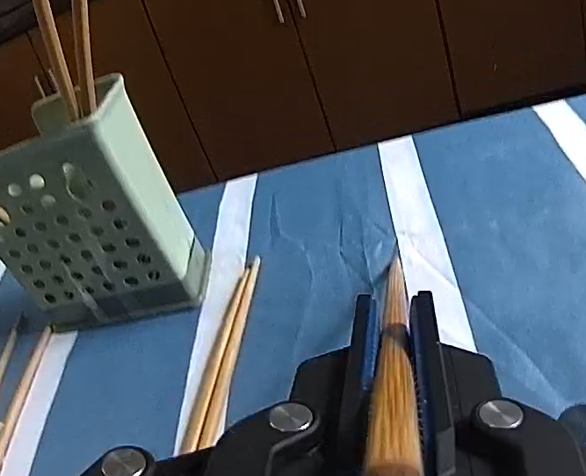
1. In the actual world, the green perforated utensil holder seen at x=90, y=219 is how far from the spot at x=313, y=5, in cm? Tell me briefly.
Roughly 116.7 cm.
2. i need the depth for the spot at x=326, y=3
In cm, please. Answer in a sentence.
It's about 129.7 cm away.
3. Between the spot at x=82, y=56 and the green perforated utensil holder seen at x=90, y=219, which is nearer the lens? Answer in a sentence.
The spot at x=82, y=56 is nearer the lens.
